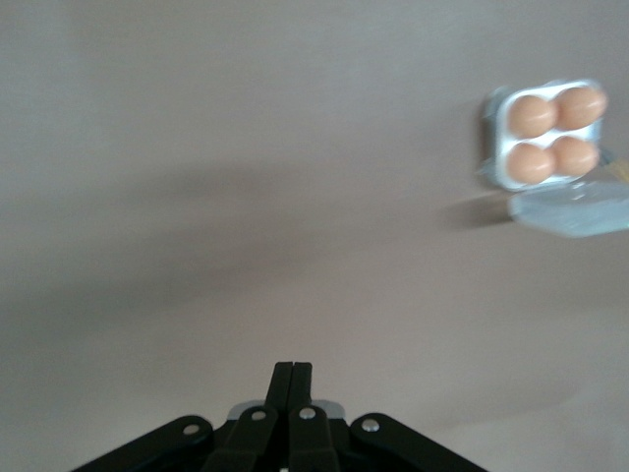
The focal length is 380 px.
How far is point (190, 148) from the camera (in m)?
0.38
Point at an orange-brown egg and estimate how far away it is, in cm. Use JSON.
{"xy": [582, 105], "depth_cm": 35.6}
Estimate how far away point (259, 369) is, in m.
0.47
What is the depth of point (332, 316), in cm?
46.1
